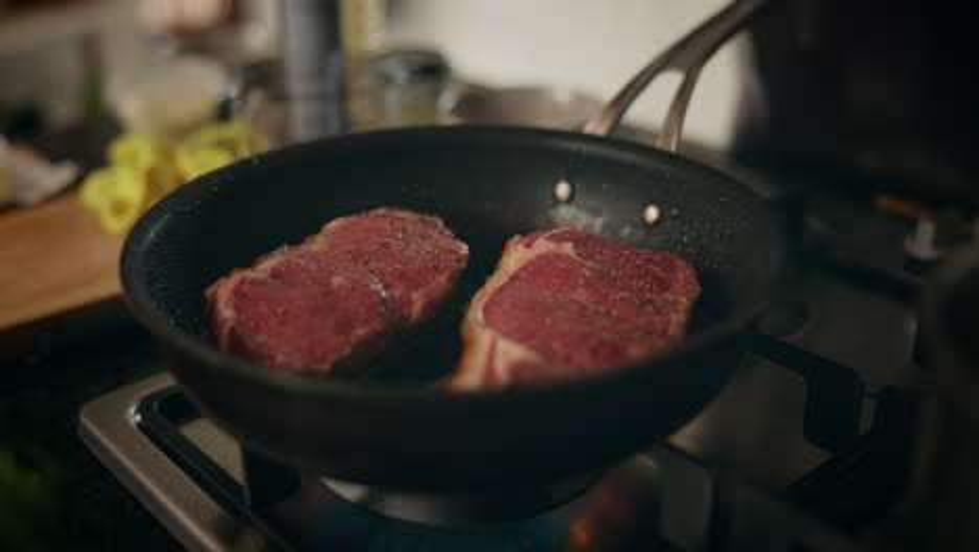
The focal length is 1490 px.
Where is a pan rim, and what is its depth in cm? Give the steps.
Position in the image: (415, 389)
Edge pixels: (126, 295), (772, 283)
Size in pixels = √((772 − 126)² + (295 − 283)²) = 646 px
Physical size ≈ 24.9 cm
Distance from the camera = focal length × physical size / size in pixels = 1490 × 24.9 / 646 = 57.4 cm
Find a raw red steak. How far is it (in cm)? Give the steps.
Position in the image: (337, 291)
Edge pixels: (214, 335), (465, 245)
Size in pixels = √((465 − 214)² + (335 − 245)²) = 267 px
Physical size ≈ 12.7 cm
Distance from the camera = focal length × physical size / size in pixels = 1490 × 12.7 / 267 = 70.9 cm
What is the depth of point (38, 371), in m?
0.819
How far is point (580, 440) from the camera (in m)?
0.583
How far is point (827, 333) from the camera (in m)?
0.819
